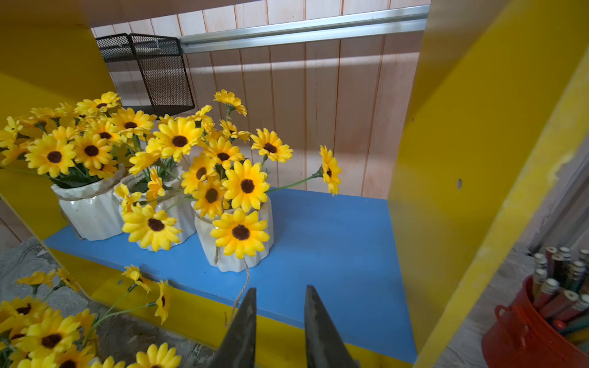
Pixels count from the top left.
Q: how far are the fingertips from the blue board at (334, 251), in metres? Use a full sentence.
The straight-line distance between the gripper tips and the blue board at (334, 251) is 0.176 metres.
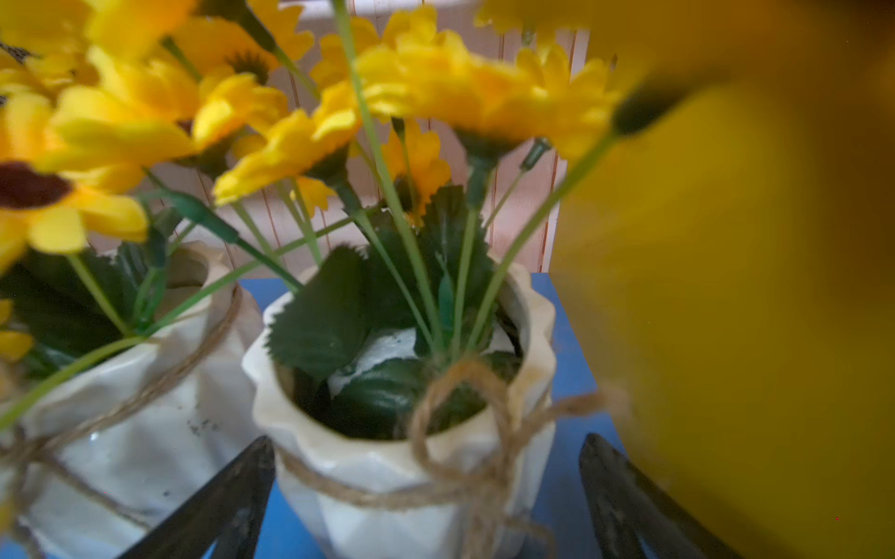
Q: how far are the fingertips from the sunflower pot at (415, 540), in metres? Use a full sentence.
The straight-line distance between the gripper tips and the sunflower pot at (415, 540) is 0.024 metres.
